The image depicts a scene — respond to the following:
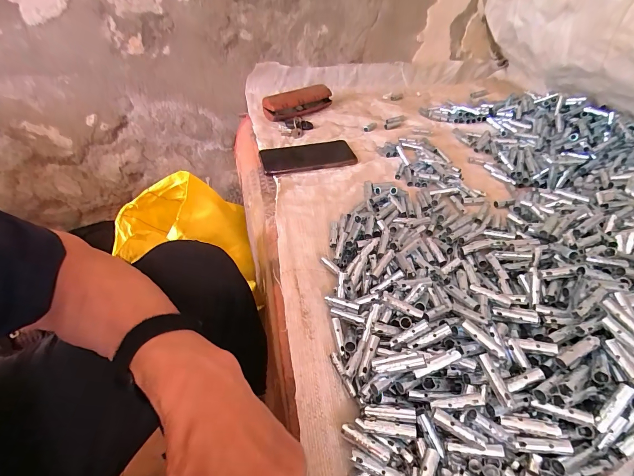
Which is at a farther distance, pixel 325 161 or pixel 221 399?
pixel 325 161

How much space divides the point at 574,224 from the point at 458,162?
23.6 centimetres

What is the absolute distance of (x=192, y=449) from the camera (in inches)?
7.36

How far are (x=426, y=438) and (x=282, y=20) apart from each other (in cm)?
75.5

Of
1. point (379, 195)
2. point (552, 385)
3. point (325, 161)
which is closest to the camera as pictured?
point (552, 385)

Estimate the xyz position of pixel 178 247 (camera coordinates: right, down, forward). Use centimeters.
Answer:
(-16.2, 1.1, 37.8)

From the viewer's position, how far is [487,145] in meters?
0.602

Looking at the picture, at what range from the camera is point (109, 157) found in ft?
2.550

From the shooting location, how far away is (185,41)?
0.642 meters

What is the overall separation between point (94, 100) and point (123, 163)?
0.155 m

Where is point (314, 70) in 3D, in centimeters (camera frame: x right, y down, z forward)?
(-0.5, -39.5, 75.0)

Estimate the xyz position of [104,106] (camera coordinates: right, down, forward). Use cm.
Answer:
(-45.7, -28.3, 69.5)

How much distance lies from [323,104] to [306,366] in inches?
23.48

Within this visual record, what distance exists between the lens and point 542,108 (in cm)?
64.1

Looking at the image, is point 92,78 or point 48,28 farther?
point 92,78

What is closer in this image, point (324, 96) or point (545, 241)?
point (545, 241)

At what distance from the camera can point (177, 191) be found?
647 mm

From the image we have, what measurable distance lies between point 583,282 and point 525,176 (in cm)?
28.2

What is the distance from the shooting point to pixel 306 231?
1.357 ft

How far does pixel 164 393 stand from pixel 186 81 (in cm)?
68.5

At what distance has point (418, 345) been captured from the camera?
28.8 cm

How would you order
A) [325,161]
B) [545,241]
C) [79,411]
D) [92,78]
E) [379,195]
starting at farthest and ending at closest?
1. [92,78]
2. [325,161]
3. [379,195]
4. [545,241]
5. [79,411]

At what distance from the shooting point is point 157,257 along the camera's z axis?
0.365 meters
